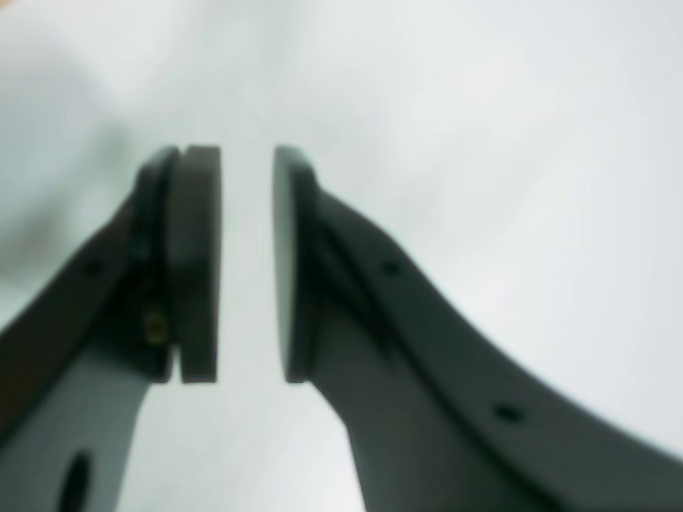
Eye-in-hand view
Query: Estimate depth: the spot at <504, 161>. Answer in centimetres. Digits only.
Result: 21.7
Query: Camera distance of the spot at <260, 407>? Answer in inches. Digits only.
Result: 7.3
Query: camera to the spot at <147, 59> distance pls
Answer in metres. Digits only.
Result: 0.170
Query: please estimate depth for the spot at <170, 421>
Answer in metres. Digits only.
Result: 0.174
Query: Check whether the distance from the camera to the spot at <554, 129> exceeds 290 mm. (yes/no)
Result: No.
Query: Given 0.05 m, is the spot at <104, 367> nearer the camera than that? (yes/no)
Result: No.
